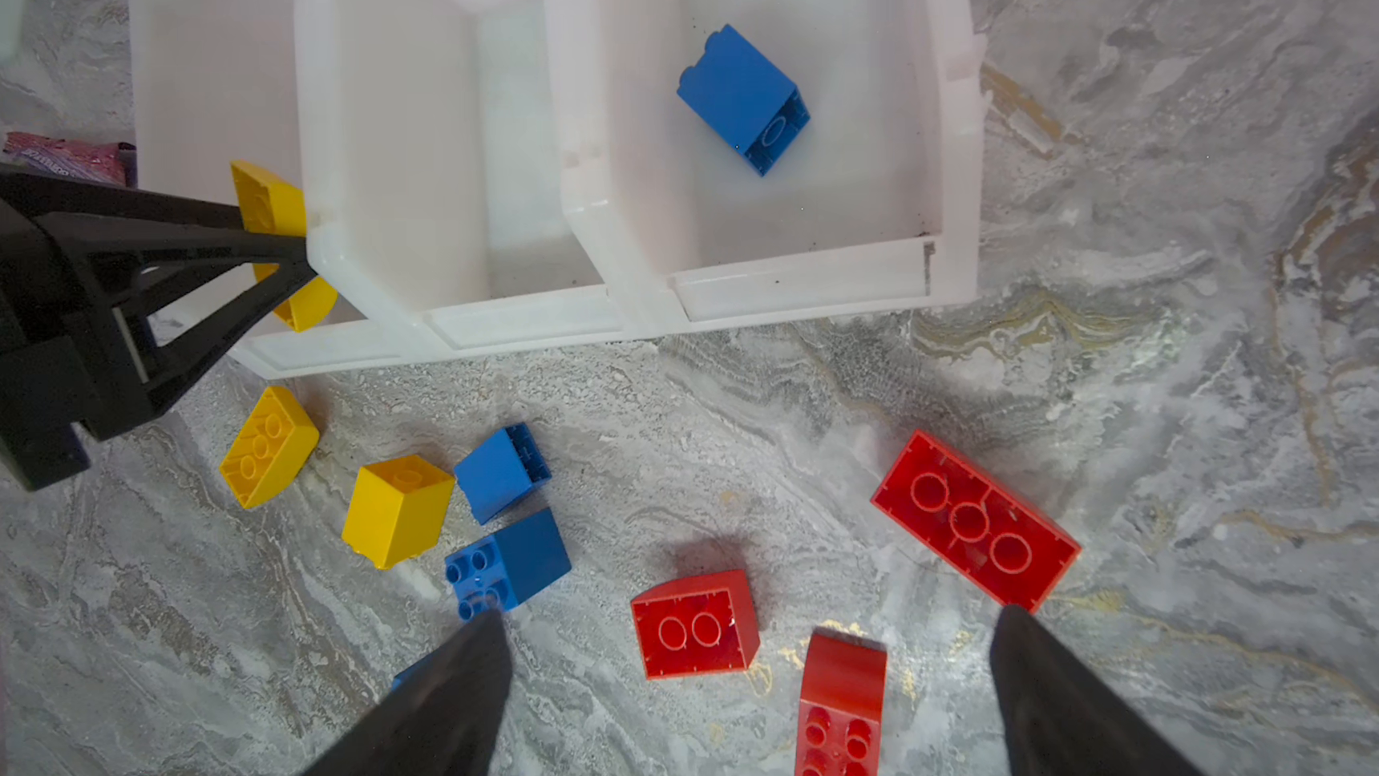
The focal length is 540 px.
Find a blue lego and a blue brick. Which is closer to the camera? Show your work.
Blue lego: at (743, 96), depth ≈ 20.6 cm
Blue brick: at (503, 470), depth ≈ 26.6 cm
Comparison: 20.6 < 26.6
Closer: blue lego
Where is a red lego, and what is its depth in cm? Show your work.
Location: (994, 537)
Edge pixels: (946, 560), (1002, 486)
Size in the image = √((1002 − 946)² + (560 − 486)²) = 93 px
Real size ≈ 3.2 cm
Depth = focal length × real size ÷ size in the image = 540 × 3.2 ÷ 93 = 18.6 cm
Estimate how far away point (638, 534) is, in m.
0.261
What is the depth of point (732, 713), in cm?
24.5
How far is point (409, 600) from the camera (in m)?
0.306
